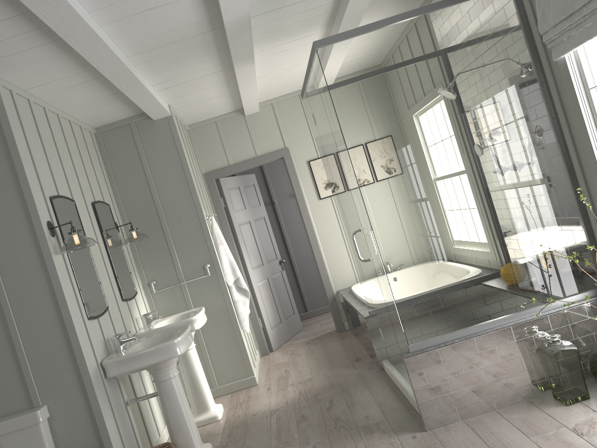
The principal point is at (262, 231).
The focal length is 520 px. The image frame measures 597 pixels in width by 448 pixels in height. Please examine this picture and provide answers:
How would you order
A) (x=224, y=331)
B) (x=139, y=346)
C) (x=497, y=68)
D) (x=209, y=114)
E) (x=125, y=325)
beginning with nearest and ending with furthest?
(x=497, y=68)
(x=139, y=346)
(x=125, y=325)
(x=224, y=331)
(x=209, y=114)

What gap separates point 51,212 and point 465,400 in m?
2.78

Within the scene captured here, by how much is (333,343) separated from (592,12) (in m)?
3.92

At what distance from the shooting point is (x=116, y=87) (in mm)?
3974

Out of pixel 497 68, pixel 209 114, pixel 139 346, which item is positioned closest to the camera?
pixel 497 68

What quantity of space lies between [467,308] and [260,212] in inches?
149

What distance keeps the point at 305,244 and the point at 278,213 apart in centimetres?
58

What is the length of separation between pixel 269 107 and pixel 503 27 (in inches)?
126

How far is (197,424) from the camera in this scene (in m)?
4.26

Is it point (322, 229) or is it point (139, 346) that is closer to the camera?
point (139, 346)

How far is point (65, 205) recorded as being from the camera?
3.56 m

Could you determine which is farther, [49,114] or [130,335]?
[130,335]

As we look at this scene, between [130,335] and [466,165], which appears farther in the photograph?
[130,335]

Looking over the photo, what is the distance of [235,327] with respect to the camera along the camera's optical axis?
4902 mm

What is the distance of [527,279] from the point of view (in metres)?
3.01

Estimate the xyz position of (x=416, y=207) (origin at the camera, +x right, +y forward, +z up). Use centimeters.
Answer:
(90, 301, 14)

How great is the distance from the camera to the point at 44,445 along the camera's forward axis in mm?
3051

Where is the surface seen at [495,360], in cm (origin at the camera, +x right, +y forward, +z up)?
(135, 298, -74)

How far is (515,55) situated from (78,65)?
2.70m

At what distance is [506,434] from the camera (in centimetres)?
270

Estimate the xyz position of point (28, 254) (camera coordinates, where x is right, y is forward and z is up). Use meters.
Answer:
(-1.43, 3.15, -0.13)

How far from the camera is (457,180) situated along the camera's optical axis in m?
3.01

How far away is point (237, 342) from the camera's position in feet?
16.1
